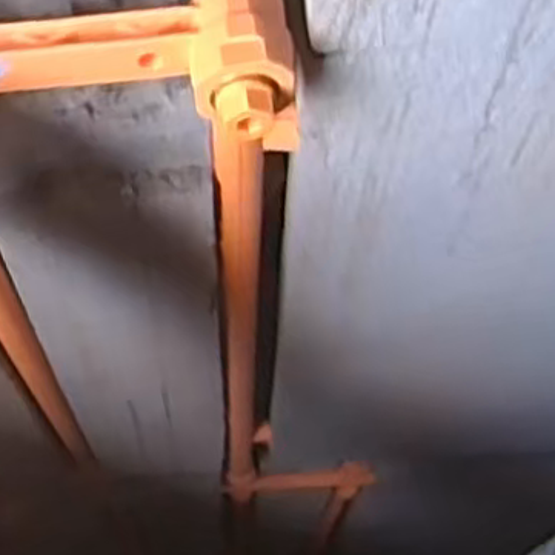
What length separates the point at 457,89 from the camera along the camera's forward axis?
0.425 metres

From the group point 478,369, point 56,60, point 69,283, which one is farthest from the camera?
point 478,369

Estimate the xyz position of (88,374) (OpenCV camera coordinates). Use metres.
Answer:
(-0.138, 0.070, 0.687)

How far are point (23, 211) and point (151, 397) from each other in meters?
0.307

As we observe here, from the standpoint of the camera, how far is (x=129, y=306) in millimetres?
587

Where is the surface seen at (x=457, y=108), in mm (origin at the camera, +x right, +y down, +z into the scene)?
(76, -72, 437)

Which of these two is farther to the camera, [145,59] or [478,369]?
[478,369]

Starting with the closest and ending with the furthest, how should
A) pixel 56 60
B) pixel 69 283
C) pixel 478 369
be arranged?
pixel 56 60 → pixel 69 283 → pixel 478 369

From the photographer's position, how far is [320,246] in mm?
538

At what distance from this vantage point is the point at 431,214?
0.524 m

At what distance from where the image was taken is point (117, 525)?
4.978 feet

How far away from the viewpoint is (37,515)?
1564 millimetres

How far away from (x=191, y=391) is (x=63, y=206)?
0.303 metres

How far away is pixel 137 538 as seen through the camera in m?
1.535

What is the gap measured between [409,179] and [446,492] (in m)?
1.077

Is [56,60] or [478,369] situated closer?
[56,60]

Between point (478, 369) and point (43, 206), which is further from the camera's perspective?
point (478, 369)

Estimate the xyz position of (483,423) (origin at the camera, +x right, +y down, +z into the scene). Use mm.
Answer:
(183, 132, 883)

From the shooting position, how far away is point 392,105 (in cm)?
42.8

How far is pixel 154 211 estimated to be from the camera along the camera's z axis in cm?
48.6

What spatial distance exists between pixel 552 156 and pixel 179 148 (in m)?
0.177

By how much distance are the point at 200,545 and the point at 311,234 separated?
1119mm

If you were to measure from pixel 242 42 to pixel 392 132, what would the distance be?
0.112 metres
